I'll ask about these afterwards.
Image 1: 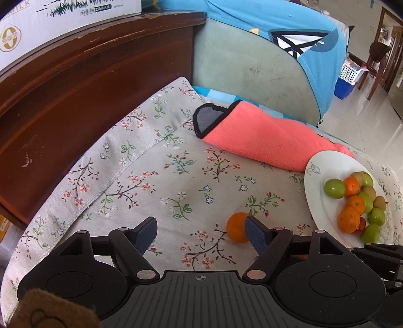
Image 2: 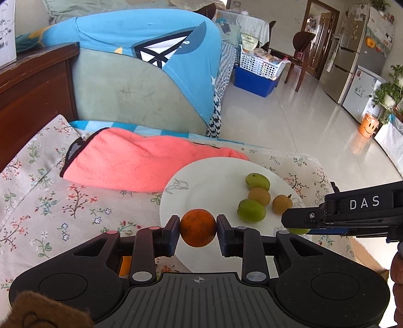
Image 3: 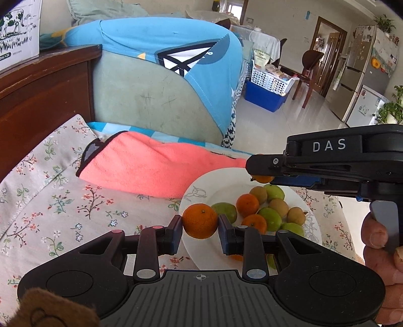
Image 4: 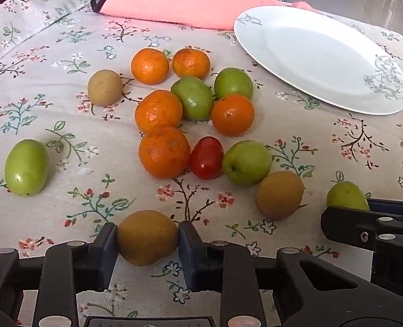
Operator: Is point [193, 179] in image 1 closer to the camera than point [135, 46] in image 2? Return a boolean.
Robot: true
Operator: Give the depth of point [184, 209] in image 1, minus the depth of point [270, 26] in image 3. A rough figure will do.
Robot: -2941 mm
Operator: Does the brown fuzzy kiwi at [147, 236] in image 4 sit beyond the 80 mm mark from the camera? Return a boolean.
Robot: true
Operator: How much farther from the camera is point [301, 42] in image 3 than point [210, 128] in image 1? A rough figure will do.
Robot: 2907 mm
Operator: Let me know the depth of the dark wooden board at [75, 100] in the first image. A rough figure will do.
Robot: 174 mm
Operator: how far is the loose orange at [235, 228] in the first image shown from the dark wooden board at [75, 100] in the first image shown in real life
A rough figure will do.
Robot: 230 mm
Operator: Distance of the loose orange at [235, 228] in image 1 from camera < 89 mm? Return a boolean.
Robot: false
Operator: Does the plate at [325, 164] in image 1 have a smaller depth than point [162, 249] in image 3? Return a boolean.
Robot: false
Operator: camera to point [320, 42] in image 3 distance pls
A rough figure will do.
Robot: 3234 mm
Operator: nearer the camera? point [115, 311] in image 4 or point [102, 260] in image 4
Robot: point [102, 260] in image 4
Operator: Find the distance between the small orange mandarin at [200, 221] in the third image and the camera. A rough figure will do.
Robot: 132 mm
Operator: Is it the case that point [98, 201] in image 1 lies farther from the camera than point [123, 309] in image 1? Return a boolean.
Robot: true
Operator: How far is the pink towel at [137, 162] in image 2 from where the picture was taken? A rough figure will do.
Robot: 262 mm
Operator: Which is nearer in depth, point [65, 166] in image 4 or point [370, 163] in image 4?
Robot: point [65, 166] in image 4
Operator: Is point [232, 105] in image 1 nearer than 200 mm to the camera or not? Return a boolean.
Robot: false
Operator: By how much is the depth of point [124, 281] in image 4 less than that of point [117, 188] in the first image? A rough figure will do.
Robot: 68 mm
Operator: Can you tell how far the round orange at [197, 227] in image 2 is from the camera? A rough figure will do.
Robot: 131 mm
